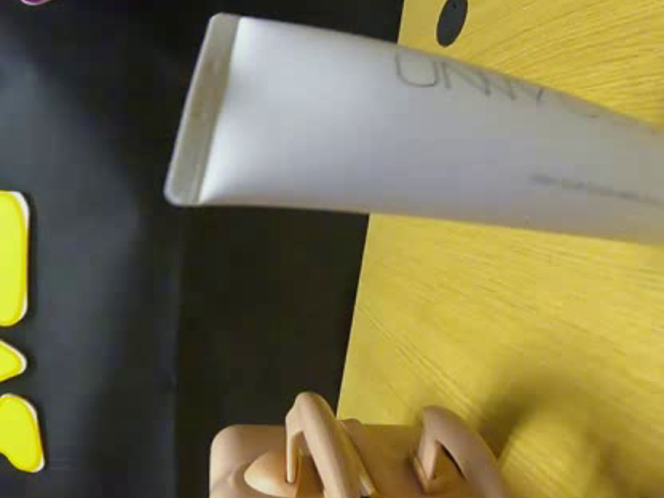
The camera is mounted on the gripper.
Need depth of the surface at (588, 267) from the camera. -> ~20.8 cm.
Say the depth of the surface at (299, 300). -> ~47.3 cm.
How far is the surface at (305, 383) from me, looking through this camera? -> ~48.3 cm.
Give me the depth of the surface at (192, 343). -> ~45.9 cm.
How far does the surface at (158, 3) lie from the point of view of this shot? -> ~41.2 cm.
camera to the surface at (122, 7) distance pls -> ~40.6 cm.
